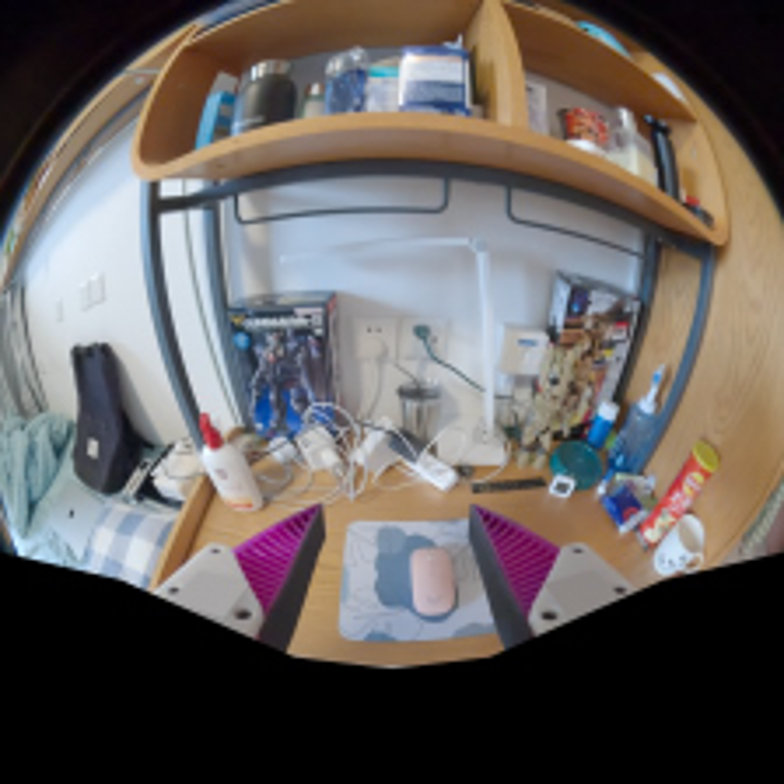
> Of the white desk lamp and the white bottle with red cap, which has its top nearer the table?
The white bottle with red cap.
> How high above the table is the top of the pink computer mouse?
49 mm.
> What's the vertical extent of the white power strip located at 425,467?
46 mm.
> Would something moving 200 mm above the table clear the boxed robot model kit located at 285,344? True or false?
False.
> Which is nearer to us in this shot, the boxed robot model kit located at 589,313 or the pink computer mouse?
The pink computer mouse.
